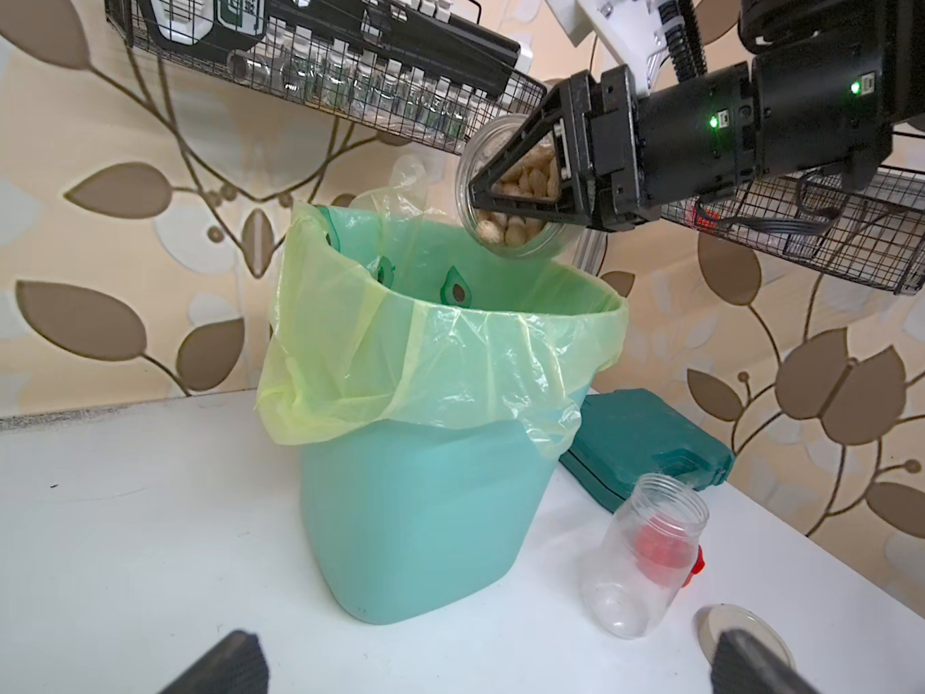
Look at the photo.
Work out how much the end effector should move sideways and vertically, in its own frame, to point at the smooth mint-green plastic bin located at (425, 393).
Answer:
left by 0.034 m and down by 0.021 m
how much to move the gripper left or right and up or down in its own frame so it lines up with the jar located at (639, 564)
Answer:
right by 0.125 m and down by 0.205 m
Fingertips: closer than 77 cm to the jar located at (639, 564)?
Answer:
yes
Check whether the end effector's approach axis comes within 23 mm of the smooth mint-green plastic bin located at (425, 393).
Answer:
no
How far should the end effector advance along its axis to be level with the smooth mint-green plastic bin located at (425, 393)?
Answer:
0.153 m
